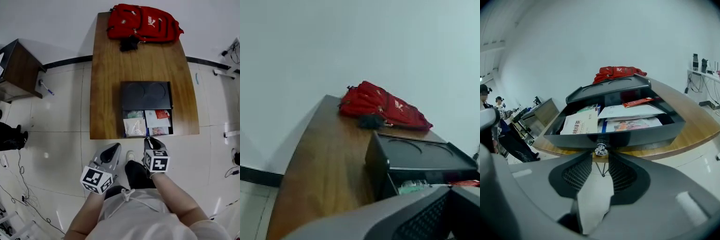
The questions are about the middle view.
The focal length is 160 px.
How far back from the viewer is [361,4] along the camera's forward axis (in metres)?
0.905

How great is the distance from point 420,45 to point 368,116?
71.6 cm

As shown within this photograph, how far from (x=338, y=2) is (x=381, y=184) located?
1.042 metres

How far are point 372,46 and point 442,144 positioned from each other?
814 millimetres

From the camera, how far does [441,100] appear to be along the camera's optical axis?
3.794 feet

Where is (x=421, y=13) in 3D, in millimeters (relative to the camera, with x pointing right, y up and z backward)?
(357, 769, -927)

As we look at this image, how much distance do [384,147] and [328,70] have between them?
816 millimetres

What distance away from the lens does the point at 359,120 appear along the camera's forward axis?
677 mm

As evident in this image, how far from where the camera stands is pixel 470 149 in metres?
1.365

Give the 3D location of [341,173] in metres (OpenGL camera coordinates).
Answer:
(-0.042, -0.109, -0.346)

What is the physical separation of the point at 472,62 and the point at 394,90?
76.3 centimetres

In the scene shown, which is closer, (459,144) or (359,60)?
(359,60)

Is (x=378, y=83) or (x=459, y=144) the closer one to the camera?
(x=378, y=83)

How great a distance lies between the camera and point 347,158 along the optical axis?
408 millimetres

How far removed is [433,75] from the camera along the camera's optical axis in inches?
42.63

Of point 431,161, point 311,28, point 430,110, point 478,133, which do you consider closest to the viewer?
point 431,161

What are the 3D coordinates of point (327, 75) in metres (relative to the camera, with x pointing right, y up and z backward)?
(-0.210, 0.270, -1.032)

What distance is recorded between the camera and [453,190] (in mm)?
84

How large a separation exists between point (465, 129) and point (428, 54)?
2.781 ft

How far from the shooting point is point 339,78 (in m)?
1.044

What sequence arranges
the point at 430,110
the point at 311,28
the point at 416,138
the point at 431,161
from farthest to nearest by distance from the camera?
the point at 430,110 > the point at 311,28 > the point at 416,138 > the point at 431,161

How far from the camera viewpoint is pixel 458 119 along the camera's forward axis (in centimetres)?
123.1

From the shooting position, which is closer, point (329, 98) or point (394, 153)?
point (394, 153)
